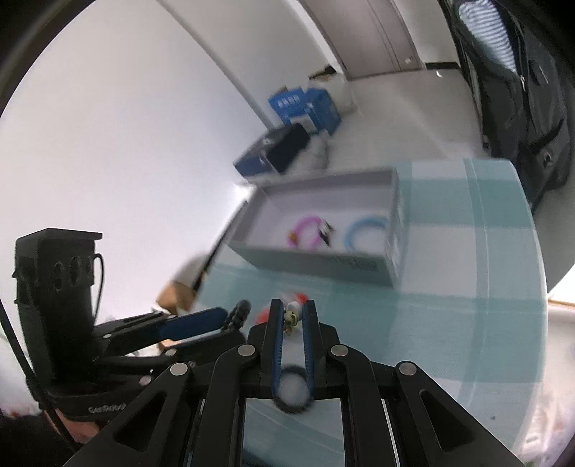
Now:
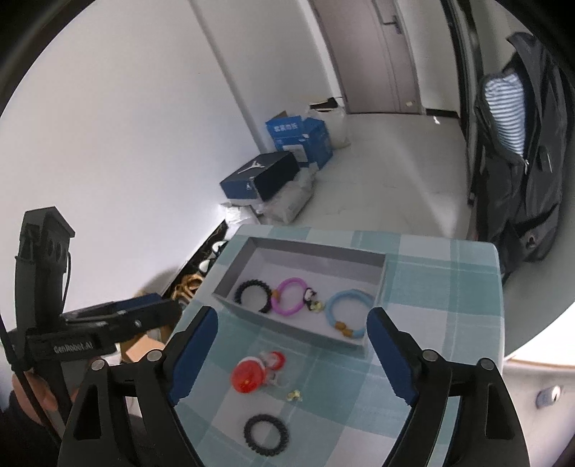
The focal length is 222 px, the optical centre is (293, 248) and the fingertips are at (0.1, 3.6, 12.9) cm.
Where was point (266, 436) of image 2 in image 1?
[293, 390]
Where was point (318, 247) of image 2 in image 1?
[326, 179]
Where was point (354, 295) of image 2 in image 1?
[371, 222]
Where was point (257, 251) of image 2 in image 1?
[270, 201]
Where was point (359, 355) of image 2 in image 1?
[386, 283]
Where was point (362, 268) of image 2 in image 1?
[375, 193]
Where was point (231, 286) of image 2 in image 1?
[246, 233]
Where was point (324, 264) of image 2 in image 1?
[336, 198]
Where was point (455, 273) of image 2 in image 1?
[474, 190]
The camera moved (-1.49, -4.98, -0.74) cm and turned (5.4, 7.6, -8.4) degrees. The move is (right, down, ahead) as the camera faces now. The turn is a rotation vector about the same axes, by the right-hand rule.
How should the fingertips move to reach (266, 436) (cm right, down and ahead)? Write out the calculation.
In image 1: (293, 390)
Lens distortion: too large to triangulate
Estimated depth ≈ 17.3 cm
Right of the camera ≈ -2.9 cm
Down from the camera ≈ 20.1 cm
From the fingertips = (right, down, depth) − fingertips = (-2.9, 20.1, 17.3) − (0.1, 3.6, 12.9) = (-3.0, 16.5, 4.4) cm
Between the fingers? no
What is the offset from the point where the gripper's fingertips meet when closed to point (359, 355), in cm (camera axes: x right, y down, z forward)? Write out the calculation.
In image 1: (386, 283)
Lens distortion: too large to triangulate
Estimated depth ≈ 19.3 cm
Right of the camera ≈ 6.5 cm
Down from the camera ≈ 10.5 cm
From the fingertips = (right, down, depth) − fingertips = (6.5, 10.5, 19.3) − (0.1, 3.6, 12.9) = (6.4, 6.9, 6.4) cm
Between the fingers? no
